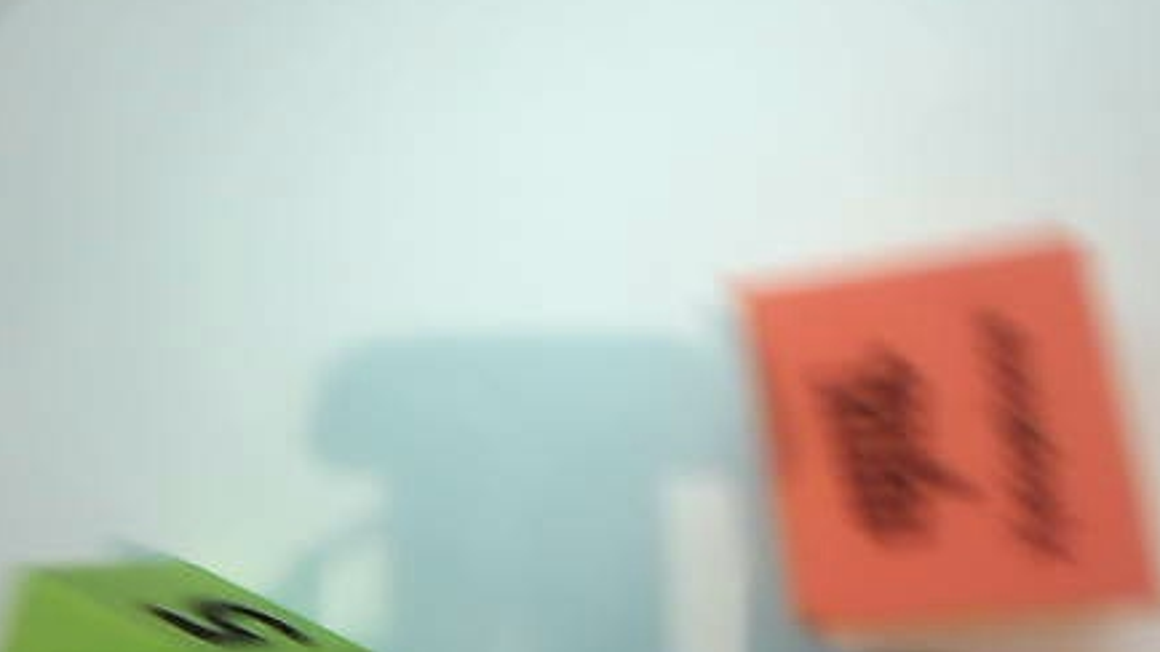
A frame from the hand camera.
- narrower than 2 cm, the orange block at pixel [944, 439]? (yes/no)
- No.
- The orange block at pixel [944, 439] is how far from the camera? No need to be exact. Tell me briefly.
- Maybe 17 cm.
